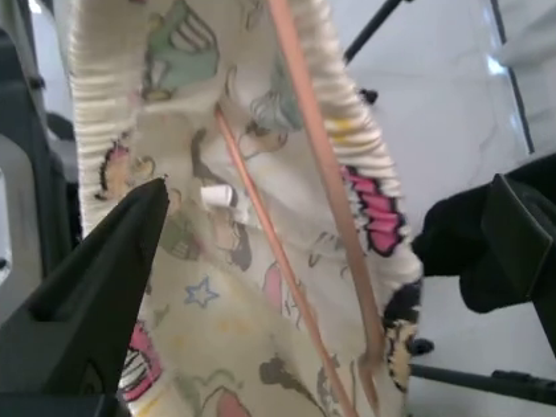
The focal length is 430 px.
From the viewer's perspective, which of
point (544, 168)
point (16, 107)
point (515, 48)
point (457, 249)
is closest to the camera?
point (16, 107)

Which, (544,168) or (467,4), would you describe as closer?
(544,168)

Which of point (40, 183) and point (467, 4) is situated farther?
point (467, 4)

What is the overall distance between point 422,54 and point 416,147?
0.34m

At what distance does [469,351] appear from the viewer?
1.20 meters

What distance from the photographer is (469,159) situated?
1.36 metres

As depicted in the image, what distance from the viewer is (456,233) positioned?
66.9 cm

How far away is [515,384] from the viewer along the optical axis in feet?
2.14

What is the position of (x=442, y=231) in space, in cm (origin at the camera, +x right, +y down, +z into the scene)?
(28.1, 3.8, 71.6)

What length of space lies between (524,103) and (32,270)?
159.7 centimetres

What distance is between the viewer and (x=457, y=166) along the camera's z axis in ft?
4.39

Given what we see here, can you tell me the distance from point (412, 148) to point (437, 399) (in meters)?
0.72

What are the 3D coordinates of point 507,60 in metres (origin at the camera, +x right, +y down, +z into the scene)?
(0.804, -0.518, 1.444)

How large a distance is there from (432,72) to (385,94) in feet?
0.71

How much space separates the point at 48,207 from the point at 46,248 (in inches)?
1.21

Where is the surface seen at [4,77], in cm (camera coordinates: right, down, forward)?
(-20.0, -9.6, 31.7)

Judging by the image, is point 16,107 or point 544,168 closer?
point 16,107

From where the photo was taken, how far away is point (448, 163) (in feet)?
4.37

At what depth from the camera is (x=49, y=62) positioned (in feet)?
3.32

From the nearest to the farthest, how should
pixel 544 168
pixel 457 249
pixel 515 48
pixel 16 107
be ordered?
1. pixel 16 107
2. pixel 544 168
3. pixel 457 249
4. pixel 515 48

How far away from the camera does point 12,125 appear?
31.9 centimetres

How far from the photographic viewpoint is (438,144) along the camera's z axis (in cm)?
133.6

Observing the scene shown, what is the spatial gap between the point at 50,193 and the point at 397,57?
1273mm
